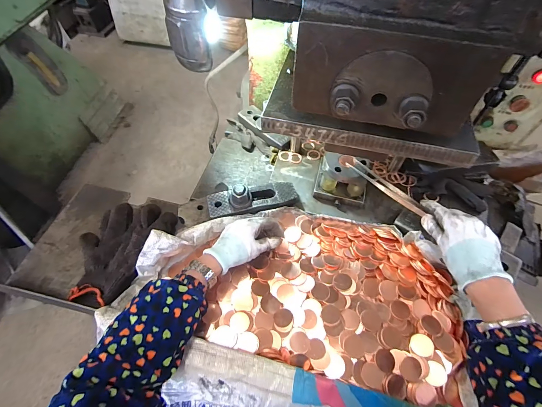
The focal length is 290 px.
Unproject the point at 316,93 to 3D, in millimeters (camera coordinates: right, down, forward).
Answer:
(55, -135, 355)

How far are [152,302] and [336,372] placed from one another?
0.890 ft

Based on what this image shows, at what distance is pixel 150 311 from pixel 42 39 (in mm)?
1813

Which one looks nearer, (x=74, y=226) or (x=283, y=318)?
(x=283, y=318)

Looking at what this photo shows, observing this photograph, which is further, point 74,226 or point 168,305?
point 74,226

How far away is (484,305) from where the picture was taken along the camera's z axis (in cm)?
34.0

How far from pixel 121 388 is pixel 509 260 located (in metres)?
0.591

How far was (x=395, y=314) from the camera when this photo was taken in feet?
1.474

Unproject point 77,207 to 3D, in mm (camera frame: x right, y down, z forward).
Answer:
(-395, 8, 591)

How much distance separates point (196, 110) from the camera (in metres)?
2.077

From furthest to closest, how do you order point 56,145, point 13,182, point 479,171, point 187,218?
point 56,145 → point 13,182 → point 479,171 → point 187,218

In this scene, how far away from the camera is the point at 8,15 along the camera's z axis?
125.5 centimetres

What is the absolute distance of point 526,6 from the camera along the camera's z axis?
0.848 ft

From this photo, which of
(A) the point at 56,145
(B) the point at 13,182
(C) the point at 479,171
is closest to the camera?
(C) the point at 479,171

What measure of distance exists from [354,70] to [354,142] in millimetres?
105

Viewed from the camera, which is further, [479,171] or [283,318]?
[479,171]

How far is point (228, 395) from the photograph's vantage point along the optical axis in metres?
0.401

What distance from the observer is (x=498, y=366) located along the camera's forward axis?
0.311 metres

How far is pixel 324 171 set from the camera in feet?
1.845

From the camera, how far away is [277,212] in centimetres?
56.8

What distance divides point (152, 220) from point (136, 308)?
21.0 centimetres

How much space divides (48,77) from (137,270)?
1702 millimetres

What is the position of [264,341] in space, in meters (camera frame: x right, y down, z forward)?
(-0.010, 0.208, 0.434)
